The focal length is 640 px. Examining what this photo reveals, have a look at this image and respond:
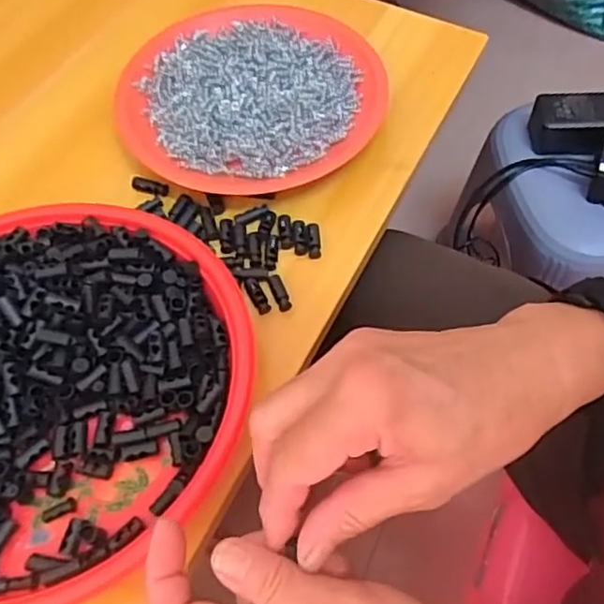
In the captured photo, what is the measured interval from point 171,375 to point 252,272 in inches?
3.33

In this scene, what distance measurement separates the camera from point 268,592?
25.5cm

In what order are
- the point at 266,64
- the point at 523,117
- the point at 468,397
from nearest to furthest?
1. the point at 468,397
2. the point at 266,64
3. the point at 523,117

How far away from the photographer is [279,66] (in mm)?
500

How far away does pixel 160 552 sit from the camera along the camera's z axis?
0.275 meters

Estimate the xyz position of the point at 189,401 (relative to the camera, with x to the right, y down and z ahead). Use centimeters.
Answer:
(-5.9, 5.4, 37.1)

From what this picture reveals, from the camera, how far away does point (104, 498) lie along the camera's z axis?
1.199ft

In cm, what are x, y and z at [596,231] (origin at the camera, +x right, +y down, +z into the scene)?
(33.4, -8.0, 66.8)

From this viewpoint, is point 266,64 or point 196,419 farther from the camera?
point 266,64

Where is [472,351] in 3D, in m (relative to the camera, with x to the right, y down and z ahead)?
(0.070, 0.019, 0.248)

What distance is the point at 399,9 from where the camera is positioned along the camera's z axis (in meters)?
0.550

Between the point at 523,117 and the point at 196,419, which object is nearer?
the point at 196,419

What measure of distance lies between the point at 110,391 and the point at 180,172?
6.23 inches

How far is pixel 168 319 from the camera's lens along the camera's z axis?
396 millimetres

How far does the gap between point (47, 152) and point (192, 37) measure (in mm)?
140

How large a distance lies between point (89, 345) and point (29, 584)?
12.4 cm

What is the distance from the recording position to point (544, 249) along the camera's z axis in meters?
0.671

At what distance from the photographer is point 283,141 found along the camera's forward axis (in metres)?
0.471

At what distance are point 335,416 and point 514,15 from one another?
1.301m

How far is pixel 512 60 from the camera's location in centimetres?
132.9

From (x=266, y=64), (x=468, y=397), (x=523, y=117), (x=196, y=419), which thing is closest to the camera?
(x=468, y=397)

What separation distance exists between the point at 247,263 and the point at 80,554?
7.47 inches
